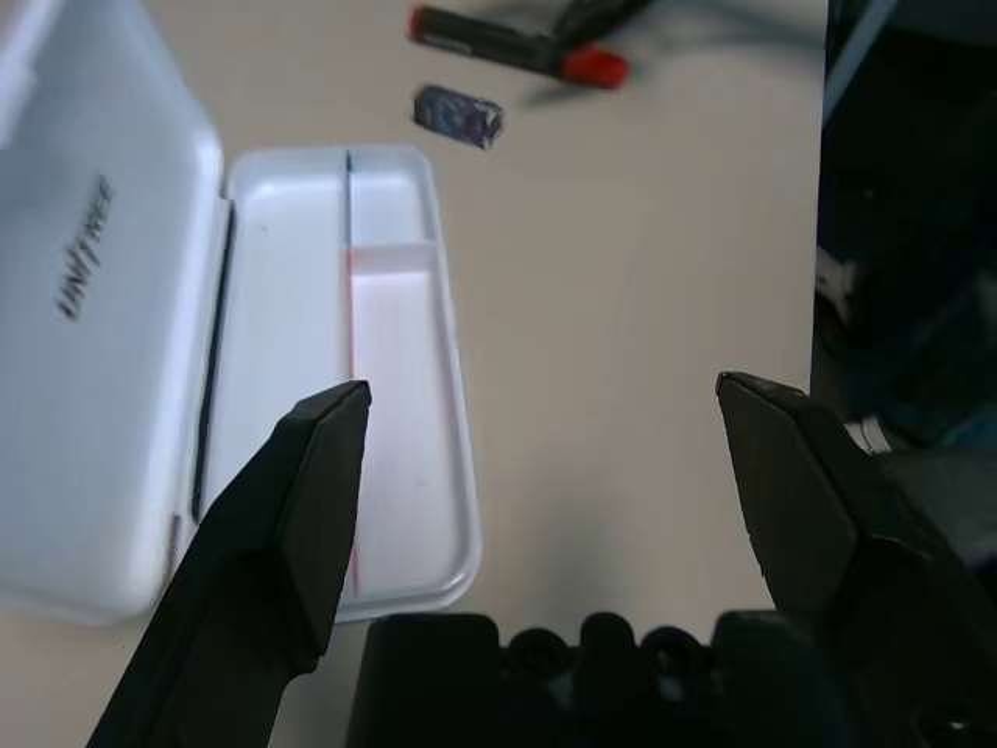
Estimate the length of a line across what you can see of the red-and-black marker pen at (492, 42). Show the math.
Physical span: about 12.4 cm
Endpoints: (411, 23), (626, 74)
Apparent span = sqrt((626 - 411)^2 + (74 - 23)^2) = 221 px
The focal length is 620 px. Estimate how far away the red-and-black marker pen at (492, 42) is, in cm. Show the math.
Depth = focal length * physical span / apparent span = 620 * 12.4 / 221 = 34.8 cm
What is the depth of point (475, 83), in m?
0.333
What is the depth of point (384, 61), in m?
0.336
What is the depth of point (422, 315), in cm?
23.7
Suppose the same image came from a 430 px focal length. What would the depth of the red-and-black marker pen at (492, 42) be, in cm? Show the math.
Depth = focal length * physical span / apparent span = 430 * 12.4 / 221 = 24.1 cm
